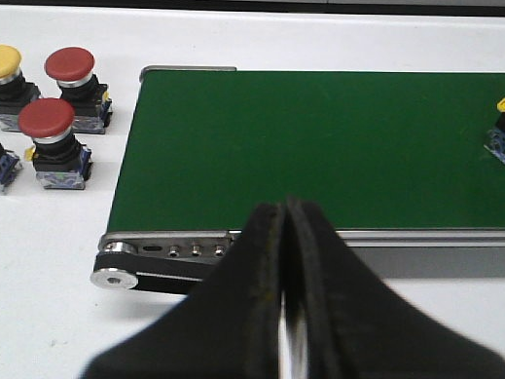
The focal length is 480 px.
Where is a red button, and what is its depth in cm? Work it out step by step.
Pixel: (68, 64)
Opposite edges: (45, 64), (93, 64)
Apparent size = 93 − 45 = 48 px
Actual size ≈ 3.7 cm
Depth = focal length × actual size ÷ apparent size = 480 × 3.7 ÷ 48 = 37.0 cm
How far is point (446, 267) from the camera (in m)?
0.371
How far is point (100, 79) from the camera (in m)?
0.484
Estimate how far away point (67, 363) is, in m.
0.313
